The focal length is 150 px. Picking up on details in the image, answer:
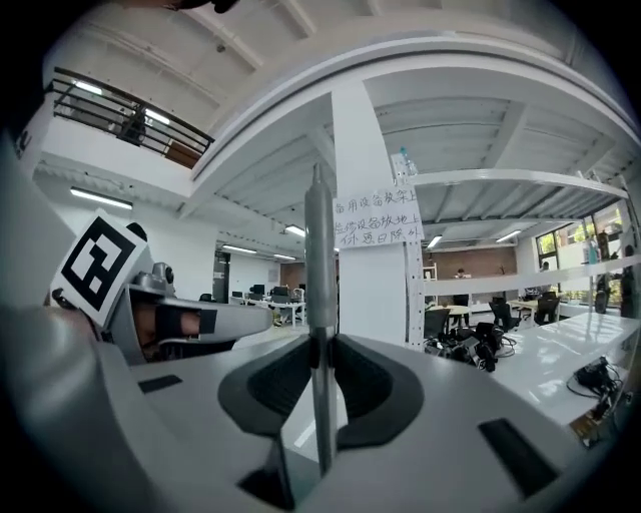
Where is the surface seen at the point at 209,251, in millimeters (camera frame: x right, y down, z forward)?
(-2687, -170, 3032)

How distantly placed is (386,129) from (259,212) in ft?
8.665

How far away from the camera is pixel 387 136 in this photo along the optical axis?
1.214m

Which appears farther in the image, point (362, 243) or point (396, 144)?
point (396, 144)

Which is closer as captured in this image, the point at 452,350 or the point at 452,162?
the point at 452,350

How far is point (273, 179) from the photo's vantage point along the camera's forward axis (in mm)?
1933

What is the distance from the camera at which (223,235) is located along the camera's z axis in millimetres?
3997

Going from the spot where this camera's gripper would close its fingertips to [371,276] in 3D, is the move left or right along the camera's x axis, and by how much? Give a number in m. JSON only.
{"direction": "right", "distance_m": 0.151}

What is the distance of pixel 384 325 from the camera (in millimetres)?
420

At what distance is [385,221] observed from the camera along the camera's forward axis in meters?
0.447

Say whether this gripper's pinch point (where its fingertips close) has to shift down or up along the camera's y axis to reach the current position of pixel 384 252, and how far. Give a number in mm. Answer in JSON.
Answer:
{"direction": "up", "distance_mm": 72}

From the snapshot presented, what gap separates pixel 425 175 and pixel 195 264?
3961mm

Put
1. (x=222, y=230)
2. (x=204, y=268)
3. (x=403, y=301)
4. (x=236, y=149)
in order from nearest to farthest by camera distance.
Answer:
(x=403, y=301), (x=236, y=149), (x=204, y=268), (x=222, y=230)

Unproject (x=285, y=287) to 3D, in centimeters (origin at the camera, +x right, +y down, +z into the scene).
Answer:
(-119.1, 85.5, 450.7)

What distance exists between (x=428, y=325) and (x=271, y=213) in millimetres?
3474

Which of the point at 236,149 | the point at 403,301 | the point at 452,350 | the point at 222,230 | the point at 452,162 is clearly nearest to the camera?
the point at 403,301

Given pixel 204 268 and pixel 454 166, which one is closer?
pixel 454 166

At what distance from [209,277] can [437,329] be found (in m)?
4.552

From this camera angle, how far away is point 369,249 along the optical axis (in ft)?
1.534

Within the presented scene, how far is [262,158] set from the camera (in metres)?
1.518

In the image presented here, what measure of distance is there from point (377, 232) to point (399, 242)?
7.4 centimetres

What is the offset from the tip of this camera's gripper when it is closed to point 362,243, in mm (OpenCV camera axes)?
(123, -100, 353)

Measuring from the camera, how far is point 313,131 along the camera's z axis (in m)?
1.038

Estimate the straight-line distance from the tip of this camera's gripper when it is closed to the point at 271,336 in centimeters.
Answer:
418.4

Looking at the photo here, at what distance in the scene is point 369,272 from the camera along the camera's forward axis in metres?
0.461

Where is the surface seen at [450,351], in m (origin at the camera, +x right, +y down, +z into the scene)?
(0.596, 0.438, 0.527)

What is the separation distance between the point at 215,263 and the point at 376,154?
6.098 m
